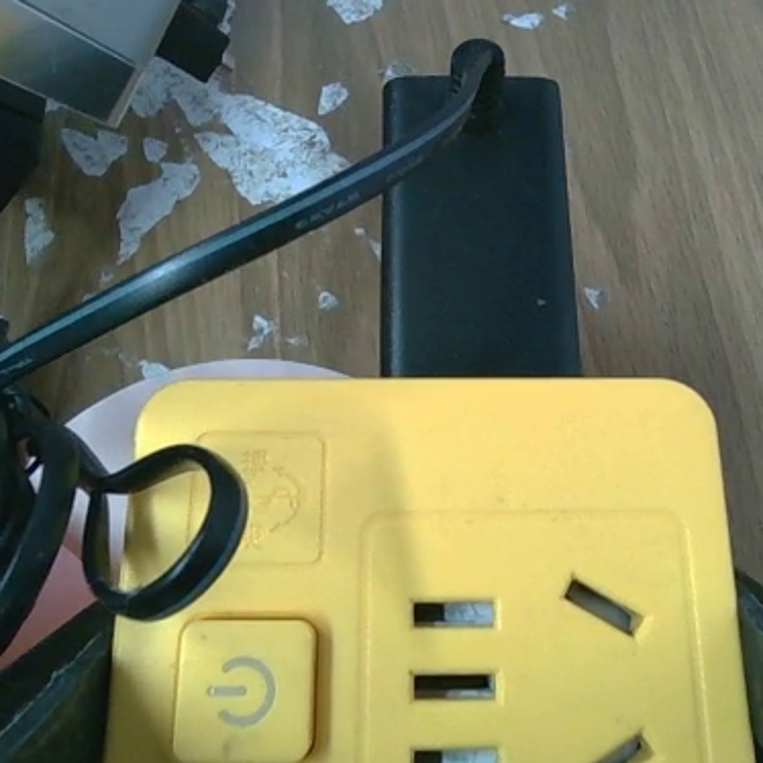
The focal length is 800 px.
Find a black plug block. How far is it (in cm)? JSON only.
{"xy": [476, 221], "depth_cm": 10.4}
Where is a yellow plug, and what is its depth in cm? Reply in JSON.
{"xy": [468, 627], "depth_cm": 7.4}
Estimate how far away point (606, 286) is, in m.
0.188
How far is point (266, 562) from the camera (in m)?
0.075
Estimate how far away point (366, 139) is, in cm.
20.3
